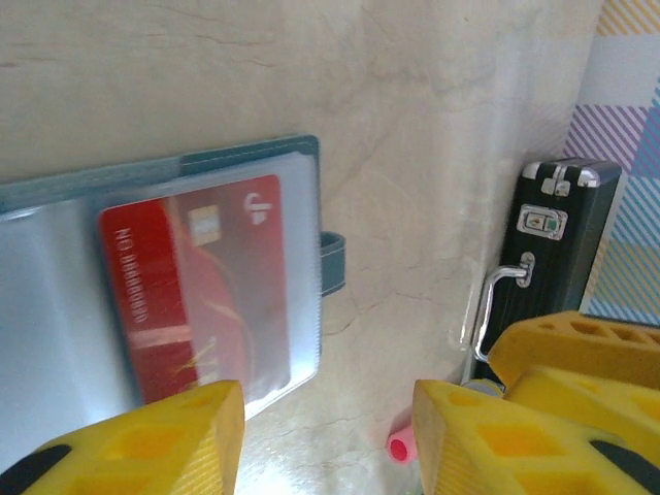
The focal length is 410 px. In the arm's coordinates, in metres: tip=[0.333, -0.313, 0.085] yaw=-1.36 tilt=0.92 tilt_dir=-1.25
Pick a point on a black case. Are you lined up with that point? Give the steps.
Black case: pixel (552, 237)
Going straight down, the gripper lands at: (194, 330)
Gap right in the image ≈ 0.345 m
Gap up in the image ≈ -0.057 m (as if seen from straight overhead; perspective puts the point's pixel above the landing spot)
Image right, in the arm's axes = (cos(yaw), sin(yaw)) = (cos(-1.36), sin(-1.36)) = (0.209, -0.978)
Image up, in the arm's axes = (-sin(yaw), cos(yaw)) = (0.978, 0.209)
Move = gap right × image right + gap up × image up = 0.345 × (0.209, -0.978) + (-0.057) × (0.978, 0.209) = (0.016, -0.349) m
Target = tip + move = (0.333, -0.313) + (0.016, -0.349) = (0.349, -0.662) m
Distance to move = √(0.016² + (-0.349)²) = 0.349 m
Lined up (within 0.02 m)? 0.349 ≥ 0.02, so no
